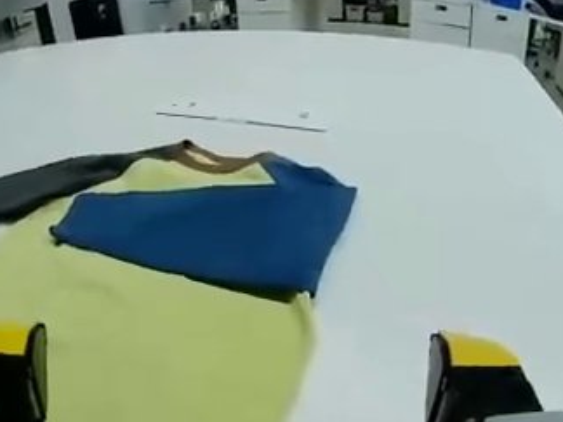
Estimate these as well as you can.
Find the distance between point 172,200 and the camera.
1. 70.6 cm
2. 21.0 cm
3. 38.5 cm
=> 3
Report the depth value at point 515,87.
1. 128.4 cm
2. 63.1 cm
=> 2
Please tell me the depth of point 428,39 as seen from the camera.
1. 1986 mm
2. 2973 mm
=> 1
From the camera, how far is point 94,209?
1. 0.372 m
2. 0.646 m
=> 1
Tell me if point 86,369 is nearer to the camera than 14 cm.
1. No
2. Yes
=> 1
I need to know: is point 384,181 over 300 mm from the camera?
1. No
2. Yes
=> 2
